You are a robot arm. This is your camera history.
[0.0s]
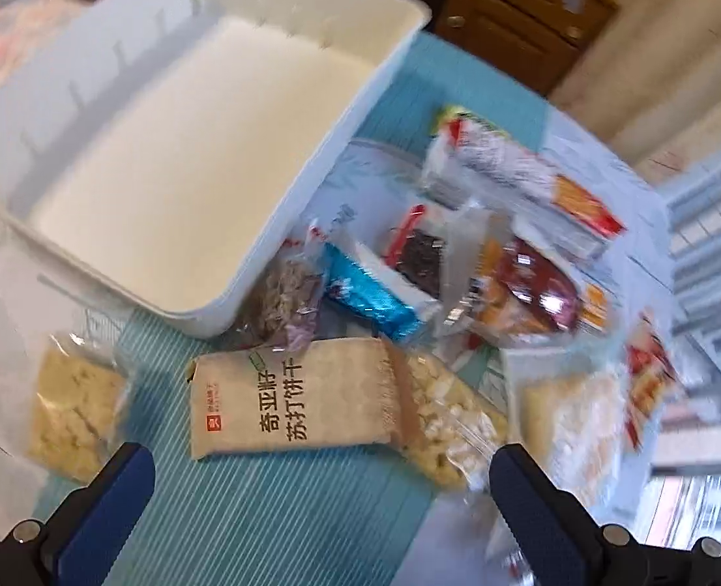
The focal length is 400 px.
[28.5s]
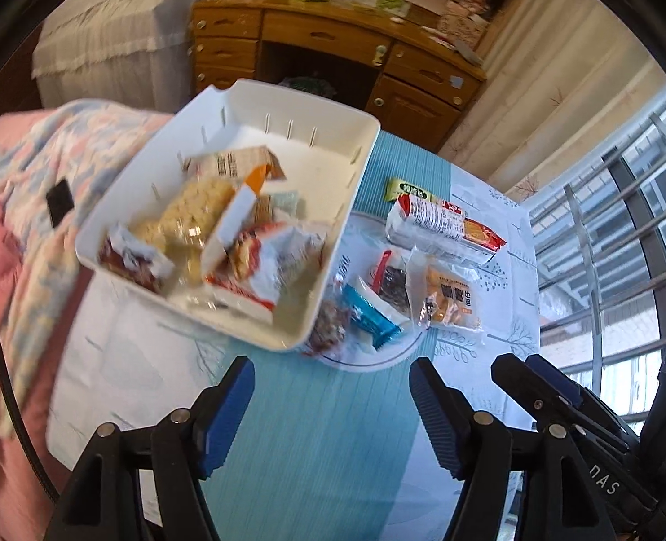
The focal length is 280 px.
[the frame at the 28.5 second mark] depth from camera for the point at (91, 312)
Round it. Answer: About 9 inches from the camera.
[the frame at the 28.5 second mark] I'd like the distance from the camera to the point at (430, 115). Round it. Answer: The camera is 34 inches from the point at (430, 115).
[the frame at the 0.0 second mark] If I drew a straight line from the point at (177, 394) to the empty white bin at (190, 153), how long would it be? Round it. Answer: approx 8 inches
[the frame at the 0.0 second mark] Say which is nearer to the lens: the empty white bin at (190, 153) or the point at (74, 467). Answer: I'd say the point at (74, 467).
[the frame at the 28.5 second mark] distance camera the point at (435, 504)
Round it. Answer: It's about 9 inches away.
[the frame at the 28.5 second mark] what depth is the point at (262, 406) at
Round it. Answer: I'd say 9 inches.
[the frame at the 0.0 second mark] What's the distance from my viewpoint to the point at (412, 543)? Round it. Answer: The point at (412, 543) sits about 10 inches away.
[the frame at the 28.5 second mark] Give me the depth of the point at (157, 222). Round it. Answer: 10 inches, roughly.
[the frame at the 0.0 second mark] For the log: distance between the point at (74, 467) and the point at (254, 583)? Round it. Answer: Just about 6 inches.
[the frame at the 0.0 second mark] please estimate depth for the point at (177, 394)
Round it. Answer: Looks like 10 inches.
